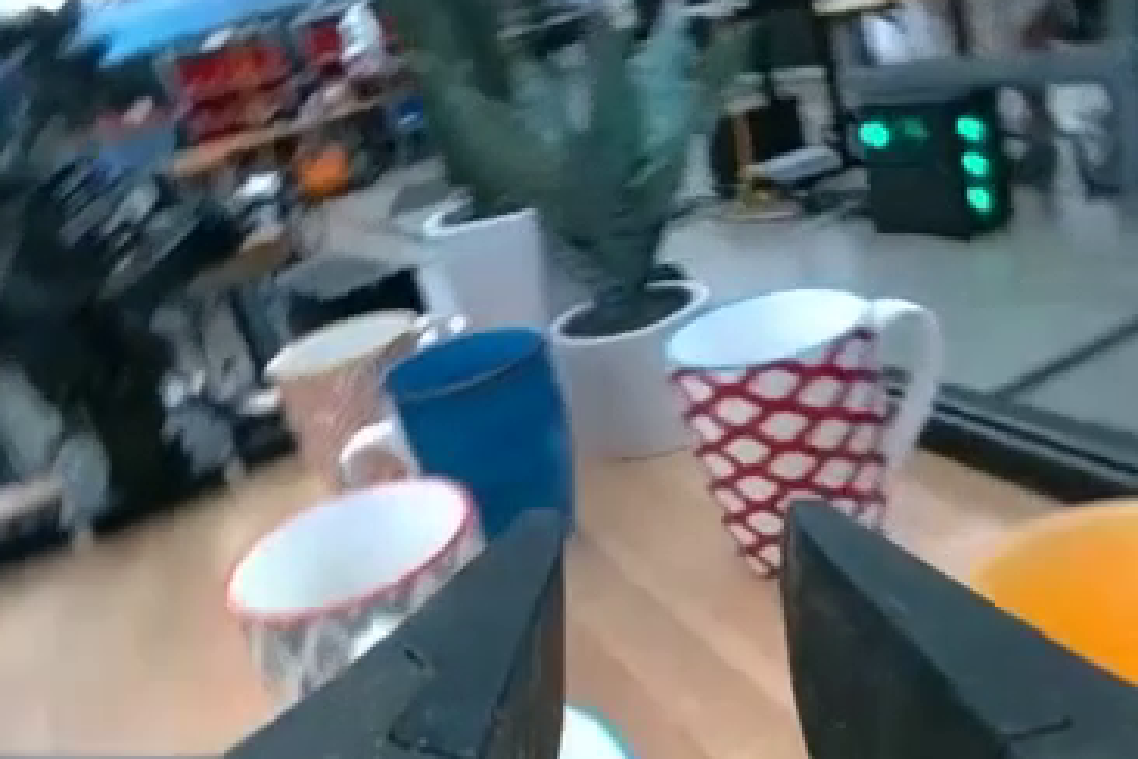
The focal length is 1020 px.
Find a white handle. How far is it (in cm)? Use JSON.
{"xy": [906, 328], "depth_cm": 41.5}
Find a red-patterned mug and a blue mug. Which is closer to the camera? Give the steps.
Red-patterned mug: at (791, 359), depth ~ 37.2 cm
Blue mug: at (471, 430), depth ~ 46.8 cm
Compare the depths: 37.2 < 46.8
Closer: red-patterned mug
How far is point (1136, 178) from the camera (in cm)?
304.4
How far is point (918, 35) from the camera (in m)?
3.782
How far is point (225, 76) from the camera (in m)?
4.112
